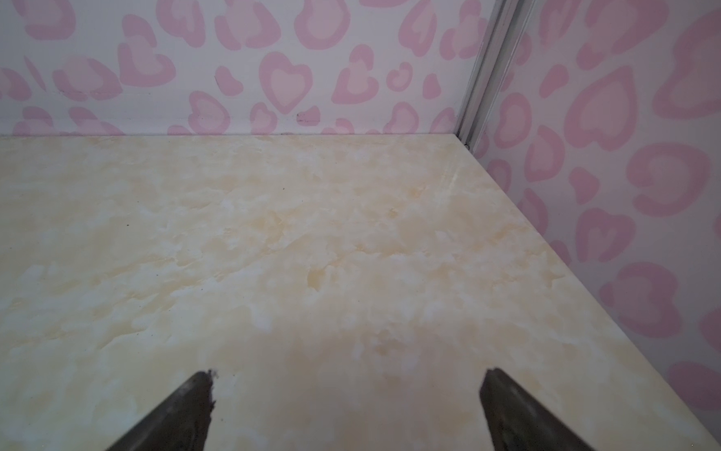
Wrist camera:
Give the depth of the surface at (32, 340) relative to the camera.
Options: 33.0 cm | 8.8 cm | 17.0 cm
17.0 cm

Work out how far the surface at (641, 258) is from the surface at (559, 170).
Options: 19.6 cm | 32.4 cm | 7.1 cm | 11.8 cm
11.8 cm

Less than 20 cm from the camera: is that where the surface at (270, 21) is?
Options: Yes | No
No

